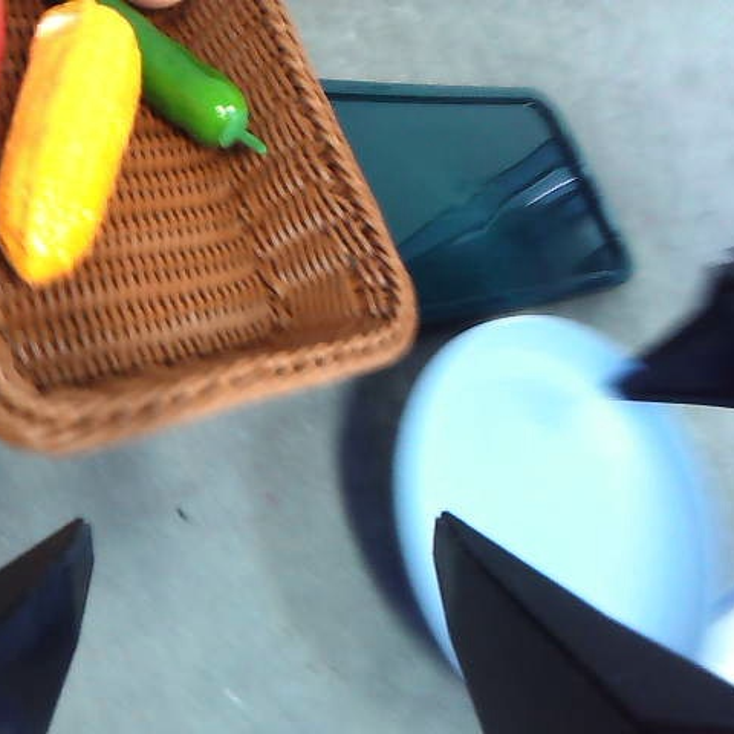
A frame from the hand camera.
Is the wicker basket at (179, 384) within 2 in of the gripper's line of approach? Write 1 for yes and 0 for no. 1
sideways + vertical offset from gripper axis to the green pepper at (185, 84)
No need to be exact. Left 4 cm, up 8 cm.
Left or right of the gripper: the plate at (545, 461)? Right.
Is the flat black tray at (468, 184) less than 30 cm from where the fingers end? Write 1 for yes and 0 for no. 0
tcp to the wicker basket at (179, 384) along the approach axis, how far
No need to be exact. 12 cm.
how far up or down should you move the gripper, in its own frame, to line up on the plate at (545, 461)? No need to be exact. Down 12 cm.
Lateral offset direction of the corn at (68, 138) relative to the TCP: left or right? Left.
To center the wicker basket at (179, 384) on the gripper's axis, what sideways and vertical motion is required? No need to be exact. Left 3 cm, down 2 cm.
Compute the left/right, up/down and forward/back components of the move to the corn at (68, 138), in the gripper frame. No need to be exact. Left 8 cm, up 6 cm, forward 18 cm.
